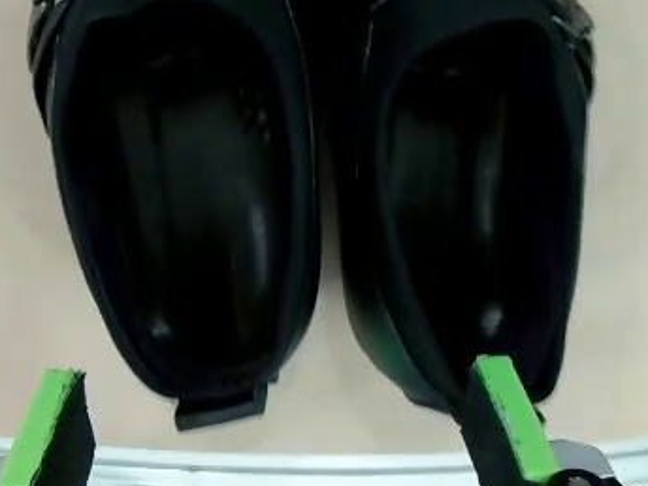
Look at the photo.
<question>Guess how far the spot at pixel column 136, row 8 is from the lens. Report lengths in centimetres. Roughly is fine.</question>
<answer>13 centimetres from the camera.</answer>
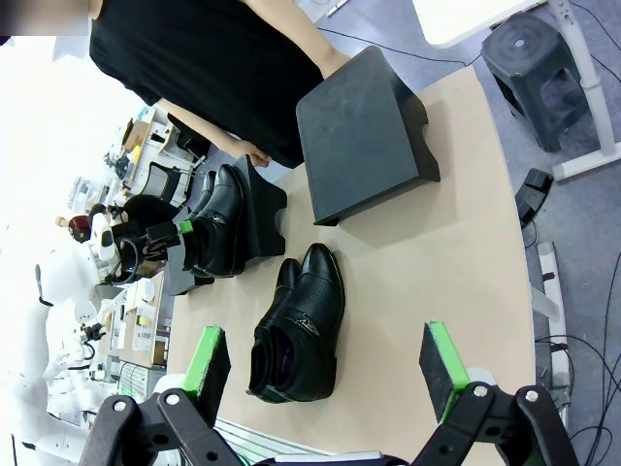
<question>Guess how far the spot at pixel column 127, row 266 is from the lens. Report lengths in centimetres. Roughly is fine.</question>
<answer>62 centimetres from the camera.</answer>
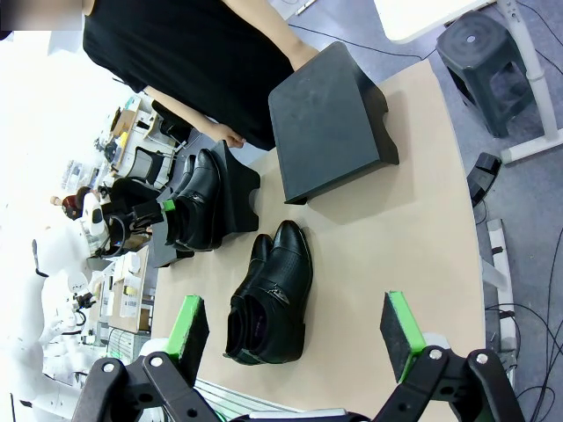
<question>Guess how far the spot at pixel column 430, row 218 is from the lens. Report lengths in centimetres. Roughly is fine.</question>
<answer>43 centimetres from the camera.</answer>
